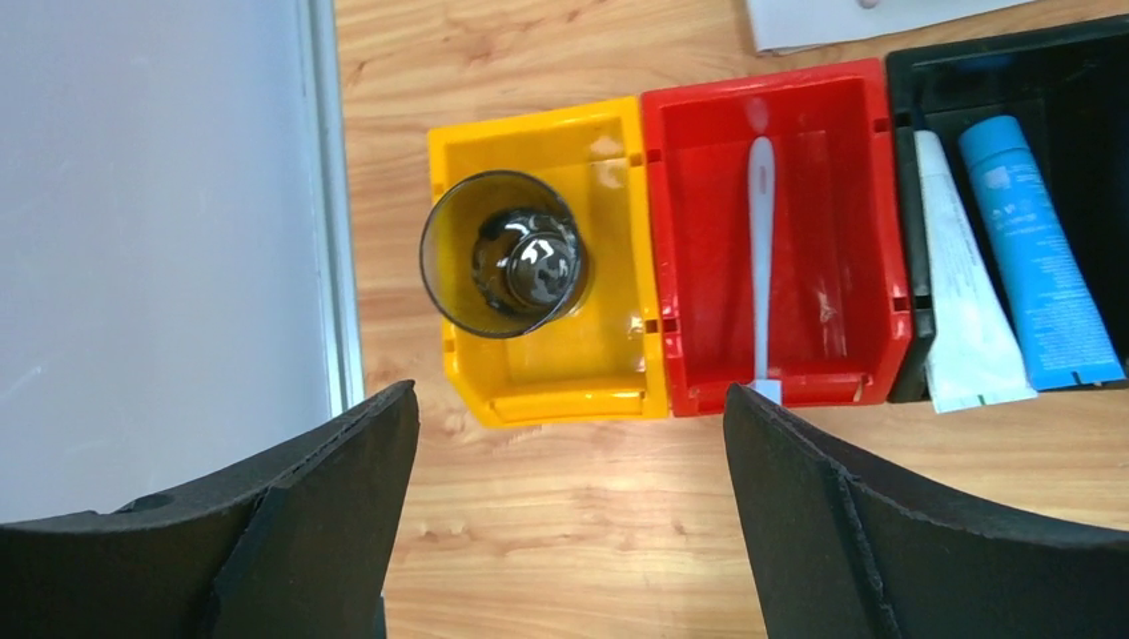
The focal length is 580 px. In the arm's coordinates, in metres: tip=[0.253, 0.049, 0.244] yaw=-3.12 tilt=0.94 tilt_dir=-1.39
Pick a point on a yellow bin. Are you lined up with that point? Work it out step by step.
Yellow bin: pixel (578, 372)
Going straight down, the gripper lands at: (648, 362)
Gap right in the image ≈ -0.047 m
Gap up in the image ≈ -0.007 m
Image right, in the arm's axes = (cos(yaw), sin(yaw)) = (cos(-3.12), sin(-3.12)) = (-1.000, -0.022)
Image up, in the arm's axes = (-sin(yaw), cos(yaw)) = (0.022, -1.000)
Move = gap right × image right + gap up × image up = -0.047 × (-1.000, -0.022) + (-0.007) × (0.022, -1.000) = (0.047, 0.008) m
New position = tip + move = (0.253, 0.049) + (0.047, 0.008) = (0.300, 0.057) m
Distance to move = √(0.047² + 0.008²) = 0.048 m
Lined up (within 0.02 m)? 0.048 ≥ 0.02, so no
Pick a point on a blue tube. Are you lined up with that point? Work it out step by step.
Blue tube: pixel (1060, 329)
Going straight down, the gripper lands at: (648, 362)
Gap right in the image ≈ 0.214 m
Gap up in the image ≈ 0.022 m
Image right, in the arm's axes = (cos(yaw), sin(yaw)) = (cos(-3.12), sin(-3.12)) = (-1.000, -0.022)
Image up, in the arm's axes = (-sin(yaw), cos(yaw)) = (0.022, -1.000)
Move = gap right × image right + gap up × image up = 0.214 × (-1.000, -0.022) + 0.022 × (0.022, -1.000) = (-0.214, -0.027) m
New position = tip + move = (0.253, 0.049) + (-0.214, -0.027) = (0.039, 0.022) m
Distance to move = √((-0.214)² + (-0.027)²) = 0.216 m
Lined up (within 0.02 m)? 0.216 ≥ 0.02, so no
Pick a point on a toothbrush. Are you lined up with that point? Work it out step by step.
Toothbrush: pixel (762, 159)
Going straight down, the gripper lands at: (648, 362)
Gap right in the image ≈ 0.071 m
Gap up in the image ≈ 0.127 m
Image right, in the arm's axes = (cos(yaw), sin(yaw)) = (cos(-3.12), sin(-3.12)) = (-1.000, -0.022)
Image up, in the arm's axes = (-sin(yaw), cos(yaw)) = (0.022, -1.000)
Move = gap right × image right + gap up × image up = 0.071 × (-1.000, -0.022) + 0.127 × (0.022, -1.000) = (-0.068, -0.129) m
New position = tip + move = (0.253, 0.049) + (-0.068, -0.129) = (0.185, -0.080) m
Distance to move = √((-0.068)² + (-0.129)²) = 0.146 m
Lined up (within 0.02 m)? 0.146 ≥ 0.02, so no
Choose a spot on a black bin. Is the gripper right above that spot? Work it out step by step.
Black bin: pixel (1044, 76)
Going straight down, the gripper lands at: (648, 362)
Gap right in the image ≈ 0.210 m
Gap up in the image ≈ 0.154 m
Image right, in the arm's axes = (cos(yaw), sin(yaw)) = (cos(-3.12), sin(-3.12)) = (-1.000, -0.022)
Image up, in the arm's axes = (-sin(yaw), cos(yaw)) = (0.022, -1.000)
Move = gap right × image right + gap up × image up = 0.210 × (-1.000, -0.022) + 0.154 × (0.022, -1.000) = (-0.207, -0.159) m
New position = tip + move = (0.253, 0.049) + (-0.207, -0.159) = (0.046, -0.110) m
Distance to move = √((-0.207)² + (-0.159)²) = 0.261 m
Lined up (within 0.02 m)? 0.261 ≥ 0.02, so no
